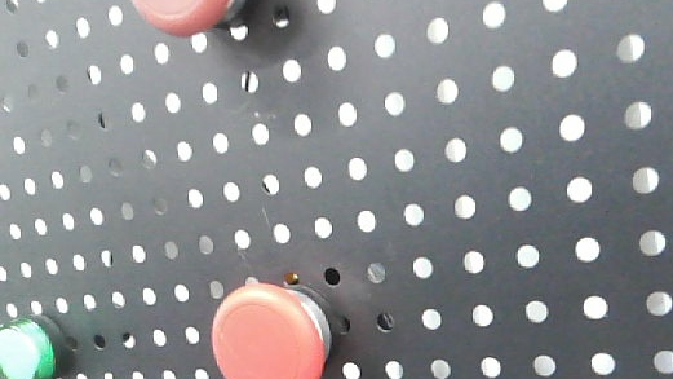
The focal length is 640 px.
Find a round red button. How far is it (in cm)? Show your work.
Location: (269, 344)
Endpoints: (216, 313), (324, 368)
Size in pixels = sqrt((324 - 216)^2 + (368 - 313)^2) = 121 px
Actual size: about 4.0 cm
Depth = focal length * actual size / size in pixels = 640 * 4.0 / 121 = 21.2 cm
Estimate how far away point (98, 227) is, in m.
0.258
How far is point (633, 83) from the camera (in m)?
0.171
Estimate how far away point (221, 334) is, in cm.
20.9
